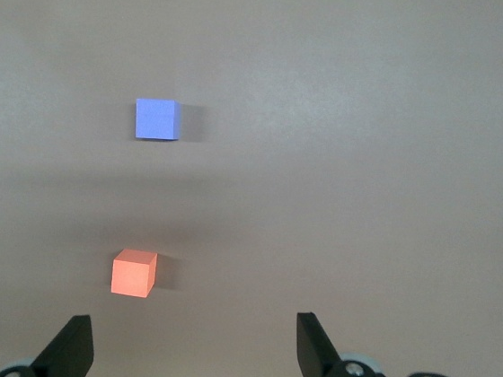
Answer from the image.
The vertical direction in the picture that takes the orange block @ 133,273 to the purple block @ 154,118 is up.
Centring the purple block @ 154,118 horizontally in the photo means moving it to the right.
